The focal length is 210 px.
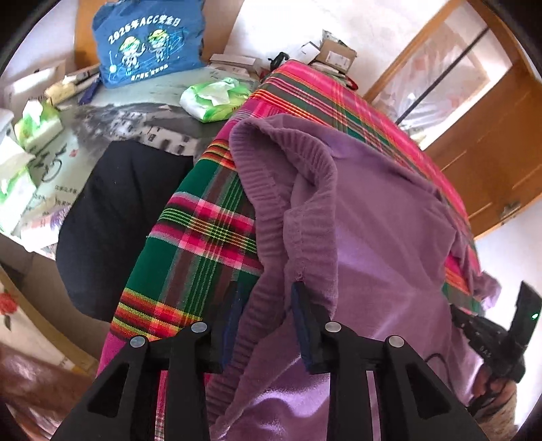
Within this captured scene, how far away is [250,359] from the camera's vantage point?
0.350 ft

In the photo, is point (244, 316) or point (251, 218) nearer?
point (244, 316)

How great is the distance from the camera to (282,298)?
0.422 feet

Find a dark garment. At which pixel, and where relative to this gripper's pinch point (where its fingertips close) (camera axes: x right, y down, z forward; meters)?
(118, 220), offset (-0.175, -0.049, 0.063)

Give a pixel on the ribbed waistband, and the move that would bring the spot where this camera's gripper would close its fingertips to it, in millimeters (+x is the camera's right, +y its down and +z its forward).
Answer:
[271, 217], offset (1, -46, 19)

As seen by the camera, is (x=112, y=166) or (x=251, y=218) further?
(x=112, y=166)

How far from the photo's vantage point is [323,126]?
0.196 metres

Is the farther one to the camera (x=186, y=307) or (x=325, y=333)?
(x=186, y=307)

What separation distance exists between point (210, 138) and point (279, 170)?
22.9cm

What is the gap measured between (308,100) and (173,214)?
0.900ft

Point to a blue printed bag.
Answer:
[149, 43]

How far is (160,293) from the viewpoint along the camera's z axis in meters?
0.109

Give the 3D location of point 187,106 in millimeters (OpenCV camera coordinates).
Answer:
(-156, -237, 318)

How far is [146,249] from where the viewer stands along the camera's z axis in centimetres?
11.8

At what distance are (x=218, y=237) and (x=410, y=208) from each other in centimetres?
25.4

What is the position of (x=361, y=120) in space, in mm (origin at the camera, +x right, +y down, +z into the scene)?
(178, -220, 336)

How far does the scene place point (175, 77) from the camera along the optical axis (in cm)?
38.0

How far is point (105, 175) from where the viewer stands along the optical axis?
0.197 metres

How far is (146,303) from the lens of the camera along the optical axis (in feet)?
0.335

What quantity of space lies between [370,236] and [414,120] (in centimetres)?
180.9

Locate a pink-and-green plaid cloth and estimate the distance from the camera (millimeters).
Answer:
(189,237), 130 millimeters
